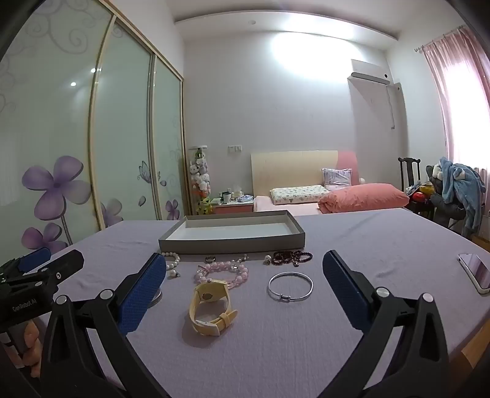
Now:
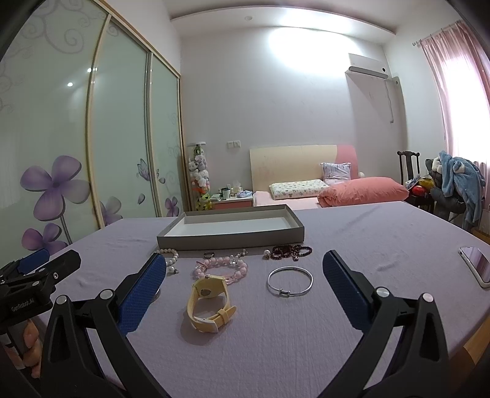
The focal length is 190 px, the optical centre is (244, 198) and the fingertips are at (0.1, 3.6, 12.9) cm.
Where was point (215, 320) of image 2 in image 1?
[217, 323]
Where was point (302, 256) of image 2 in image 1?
[302, 262]
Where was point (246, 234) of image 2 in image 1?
[247, 239]
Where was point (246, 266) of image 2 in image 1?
[247, 271]
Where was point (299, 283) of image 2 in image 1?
[300, 289]
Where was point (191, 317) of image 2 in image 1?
[193, 321]
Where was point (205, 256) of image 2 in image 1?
[206, 260]
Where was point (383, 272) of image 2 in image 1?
[382, 278]
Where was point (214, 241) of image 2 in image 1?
[215, 245]
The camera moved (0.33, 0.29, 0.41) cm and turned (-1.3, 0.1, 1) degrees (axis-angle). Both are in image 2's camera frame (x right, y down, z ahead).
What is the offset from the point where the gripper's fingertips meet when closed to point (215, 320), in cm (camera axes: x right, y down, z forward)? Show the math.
In image 1: (217, 323)
Lens distortion: too large to triangulate
Depth by eye: about 17.3 cm
Right of the camera: about -3.2 cm
Down from the camera: about 13.1 cm
Offset = (right, down, depth) - fingertips = (-3.2, 13.1, 17.3) - (0.1, 3.6, 12.9) = (-3.3, 9.5, 4.4) cm
Is that point where the fingertips would close? no
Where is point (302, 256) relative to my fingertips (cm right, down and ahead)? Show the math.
In image 1: (302, 262)
Lens distortion: small
Corrected for the turn = (302, 262) rotated by (1.3, -0.1, -1) degrees = (302, 256)
Shift in x = 302 - 302 = 0 px, too small to triangulate
Depth by eye: about 32.7 cm
Right of the camera: about 10.6 cm
Down from the camera: about 10.6 cm
Offset = (right, down, depth) - fingertips = (10.6, 10.6, 32.7) - (0.1, 3.6, 12.9) = (10.5, 7.0, 19.8) cm
Is that point where the fingertips would close? no
